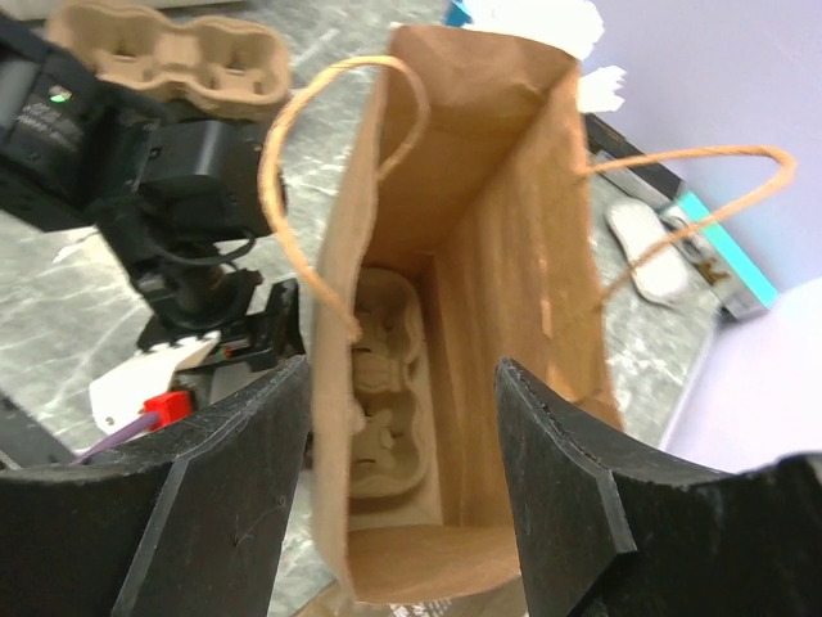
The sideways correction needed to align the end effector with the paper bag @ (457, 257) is 1.4 in to the right.
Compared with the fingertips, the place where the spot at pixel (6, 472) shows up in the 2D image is lower.
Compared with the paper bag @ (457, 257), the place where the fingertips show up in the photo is lower.
